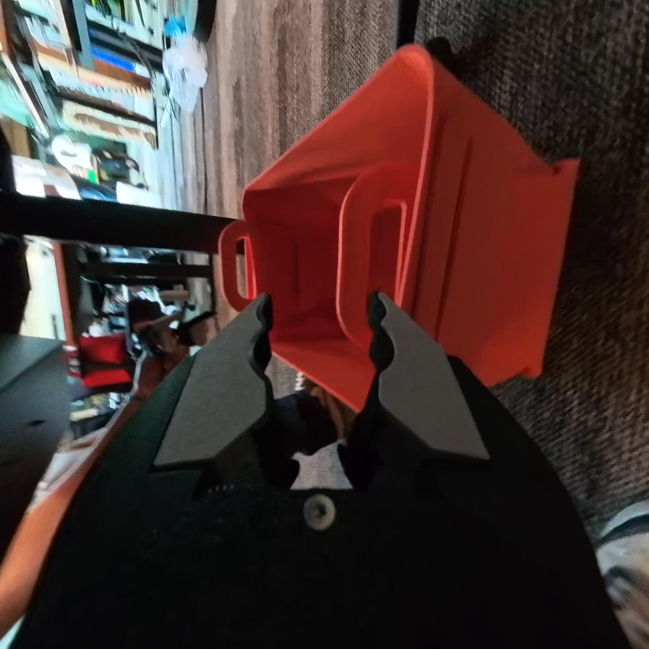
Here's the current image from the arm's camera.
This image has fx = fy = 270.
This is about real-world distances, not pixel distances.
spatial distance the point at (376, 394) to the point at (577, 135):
18 in
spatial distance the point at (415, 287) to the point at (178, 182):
114 in
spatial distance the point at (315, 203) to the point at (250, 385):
18 in
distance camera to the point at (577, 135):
13 in
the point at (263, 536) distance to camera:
2 in
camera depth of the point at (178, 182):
96 in
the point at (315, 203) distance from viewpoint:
19 in
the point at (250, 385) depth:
3 in
